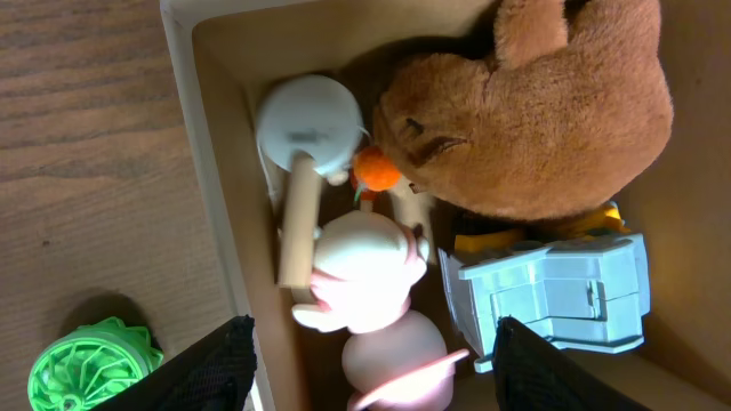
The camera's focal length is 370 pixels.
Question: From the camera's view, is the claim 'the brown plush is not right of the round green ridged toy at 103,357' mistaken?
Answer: yes

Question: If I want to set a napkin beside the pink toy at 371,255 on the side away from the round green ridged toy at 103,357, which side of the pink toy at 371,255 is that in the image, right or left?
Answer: right

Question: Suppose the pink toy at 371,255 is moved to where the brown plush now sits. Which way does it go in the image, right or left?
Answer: right

